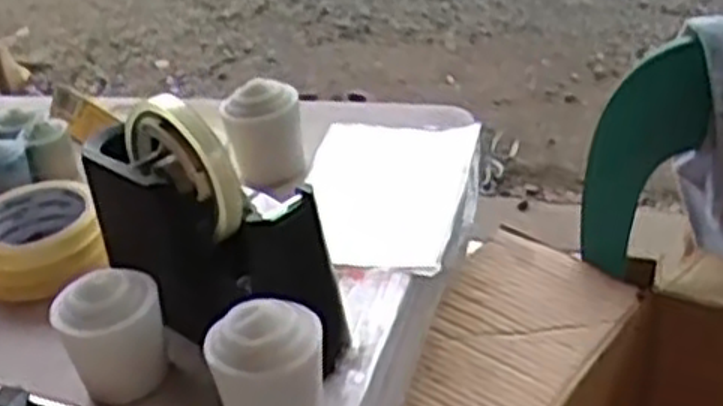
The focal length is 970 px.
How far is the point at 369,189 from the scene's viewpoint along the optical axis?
2.463 feet

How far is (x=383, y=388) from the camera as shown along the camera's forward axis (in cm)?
54.4

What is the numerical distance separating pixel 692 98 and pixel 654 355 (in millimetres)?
200

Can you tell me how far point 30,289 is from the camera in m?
0.652

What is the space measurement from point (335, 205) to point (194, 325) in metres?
0.213

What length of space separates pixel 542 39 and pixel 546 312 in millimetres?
2187

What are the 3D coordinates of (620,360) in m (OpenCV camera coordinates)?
(0.199, 0.121, 0.743)

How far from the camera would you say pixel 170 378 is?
54.5 centimetres

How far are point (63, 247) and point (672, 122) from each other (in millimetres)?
470

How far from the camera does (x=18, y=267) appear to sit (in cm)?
64.7

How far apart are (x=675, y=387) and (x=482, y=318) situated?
0.162 metres

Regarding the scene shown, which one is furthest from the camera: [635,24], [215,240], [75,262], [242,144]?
[635,24]

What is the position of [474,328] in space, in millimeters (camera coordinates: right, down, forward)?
(84, 93, 715)

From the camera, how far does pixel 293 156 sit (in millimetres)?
705

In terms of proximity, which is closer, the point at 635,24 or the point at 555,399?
the point at 555,399

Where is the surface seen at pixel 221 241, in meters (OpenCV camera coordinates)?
(-0.077, 0.021, 0.535)

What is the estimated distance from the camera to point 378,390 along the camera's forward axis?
0.539 m

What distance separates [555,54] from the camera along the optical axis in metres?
2.716

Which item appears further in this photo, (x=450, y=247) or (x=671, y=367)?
(x=671, y=367)

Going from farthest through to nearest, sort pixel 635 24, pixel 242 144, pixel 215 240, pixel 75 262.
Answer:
pixel 635 24 → pixel 242 144 → pixel 75 262 → pixel 215 240

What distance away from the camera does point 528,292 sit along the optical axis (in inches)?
29.21

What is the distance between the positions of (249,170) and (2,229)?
0.592ft
